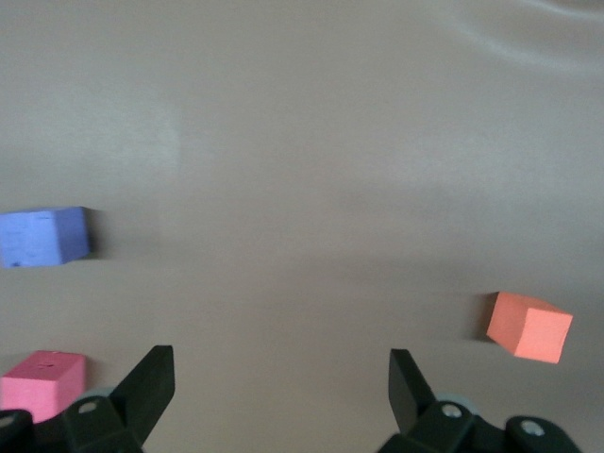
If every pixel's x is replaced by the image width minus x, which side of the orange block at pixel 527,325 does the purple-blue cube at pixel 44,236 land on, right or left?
right

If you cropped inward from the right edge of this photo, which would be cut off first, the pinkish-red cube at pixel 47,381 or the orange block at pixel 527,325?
the orange block

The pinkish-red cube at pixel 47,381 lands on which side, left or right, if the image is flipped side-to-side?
right

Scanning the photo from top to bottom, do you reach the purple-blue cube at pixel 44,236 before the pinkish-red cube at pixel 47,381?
yes

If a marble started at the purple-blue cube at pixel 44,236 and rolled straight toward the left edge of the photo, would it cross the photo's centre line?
no

